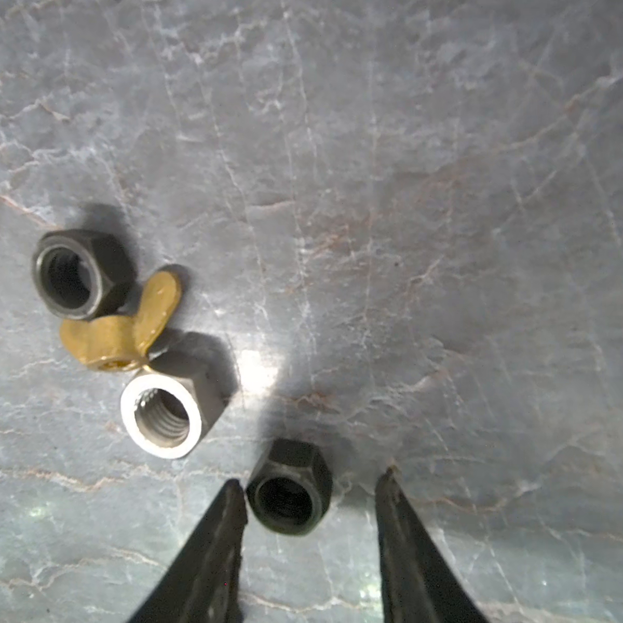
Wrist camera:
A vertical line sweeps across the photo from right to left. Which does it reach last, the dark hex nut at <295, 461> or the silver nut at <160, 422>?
the silver nut

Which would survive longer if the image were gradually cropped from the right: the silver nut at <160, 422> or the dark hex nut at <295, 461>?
the silver nut

